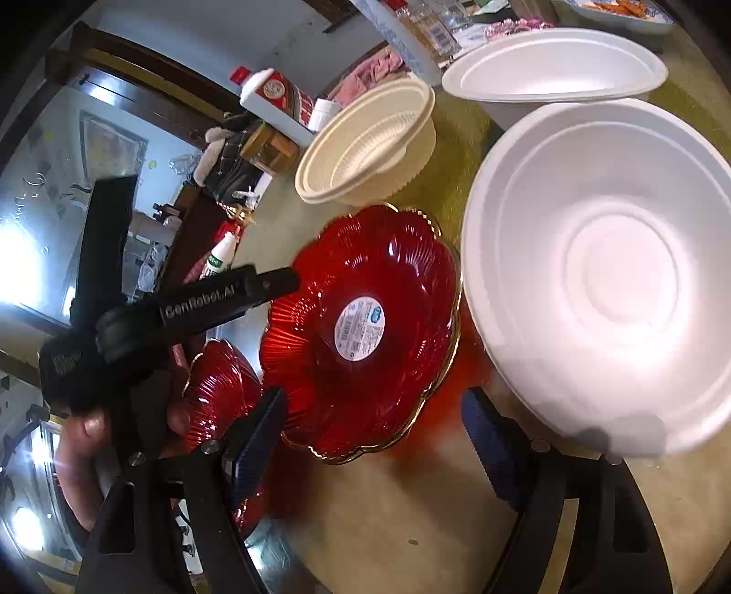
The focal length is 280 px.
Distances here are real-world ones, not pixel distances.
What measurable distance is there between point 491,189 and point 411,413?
0.099 metres

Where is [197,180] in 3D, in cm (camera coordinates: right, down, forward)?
(-41.2, -31.4, 50.9)

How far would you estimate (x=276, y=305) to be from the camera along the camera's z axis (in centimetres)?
21.4

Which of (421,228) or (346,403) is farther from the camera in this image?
(346,403)

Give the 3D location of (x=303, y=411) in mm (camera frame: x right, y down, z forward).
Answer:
(-47, 65, 179)

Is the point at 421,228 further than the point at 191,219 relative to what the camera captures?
No

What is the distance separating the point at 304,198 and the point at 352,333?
116mm

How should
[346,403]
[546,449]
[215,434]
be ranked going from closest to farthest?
1. [546,449]
2. [346,403]
3. [215,434]

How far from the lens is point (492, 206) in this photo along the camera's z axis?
9.8 centimetres

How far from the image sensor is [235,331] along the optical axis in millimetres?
382

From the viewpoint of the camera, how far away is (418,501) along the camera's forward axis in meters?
0.154

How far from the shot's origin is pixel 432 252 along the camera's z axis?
0.457ft

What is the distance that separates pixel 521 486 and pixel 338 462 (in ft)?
0.309

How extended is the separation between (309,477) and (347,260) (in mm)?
190

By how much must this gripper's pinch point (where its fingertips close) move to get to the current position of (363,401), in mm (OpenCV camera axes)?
(-7, 15, 32)

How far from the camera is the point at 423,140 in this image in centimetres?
16.6

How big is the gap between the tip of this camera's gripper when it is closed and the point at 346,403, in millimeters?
48

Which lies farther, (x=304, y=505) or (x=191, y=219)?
(x=191, y=219)

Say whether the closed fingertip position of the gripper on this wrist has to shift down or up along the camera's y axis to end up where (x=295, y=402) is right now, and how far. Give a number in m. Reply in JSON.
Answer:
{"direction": "down", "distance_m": 0.025}

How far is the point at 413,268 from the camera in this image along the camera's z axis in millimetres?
156

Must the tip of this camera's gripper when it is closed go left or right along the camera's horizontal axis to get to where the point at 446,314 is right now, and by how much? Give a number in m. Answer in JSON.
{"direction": "right", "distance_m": 0.032}

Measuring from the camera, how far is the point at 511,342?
0.085 meters

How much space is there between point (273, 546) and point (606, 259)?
37.7 cm

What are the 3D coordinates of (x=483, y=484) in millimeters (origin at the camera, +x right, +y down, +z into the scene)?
(65, 99, 134)

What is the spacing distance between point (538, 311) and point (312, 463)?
0.215 meters

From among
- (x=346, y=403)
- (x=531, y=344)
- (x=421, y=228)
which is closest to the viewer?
(x=531, y=344)

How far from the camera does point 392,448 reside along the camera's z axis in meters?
0.180
